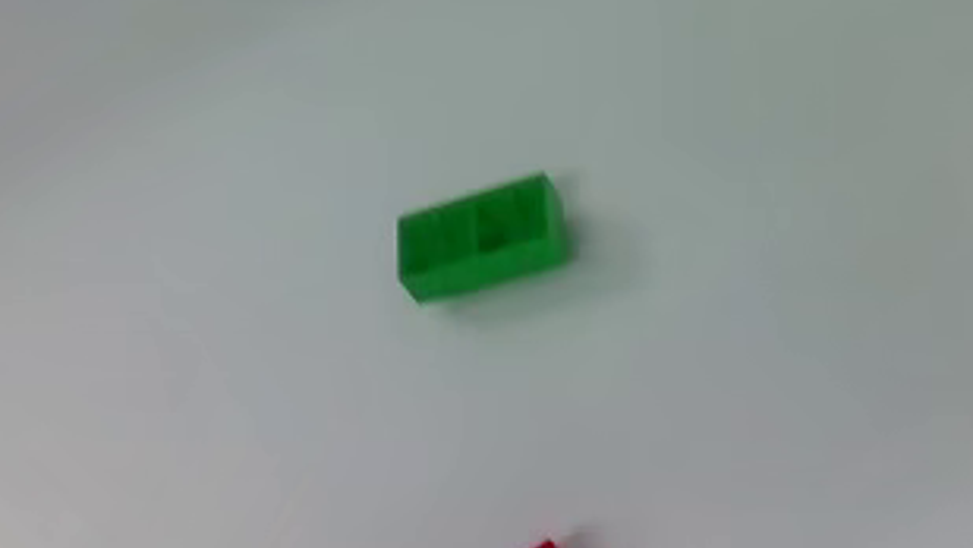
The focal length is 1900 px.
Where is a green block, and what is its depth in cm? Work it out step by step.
Location: (480, 234)
Edge pixels: (398, 268), (566, 215)
Size in the image = √((566 − 398)² + (268 − 215)²) = 176 px
Physical size ≈ 3.5 cm
Distance from the camera = focal length × physical size ÷ size in the image = 1900 × 3.5 ÷ 176 = 37.8 cm
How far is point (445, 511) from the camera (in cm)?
34.5
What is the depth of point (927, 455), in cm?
31.5
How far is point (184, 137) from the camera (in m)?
0.44
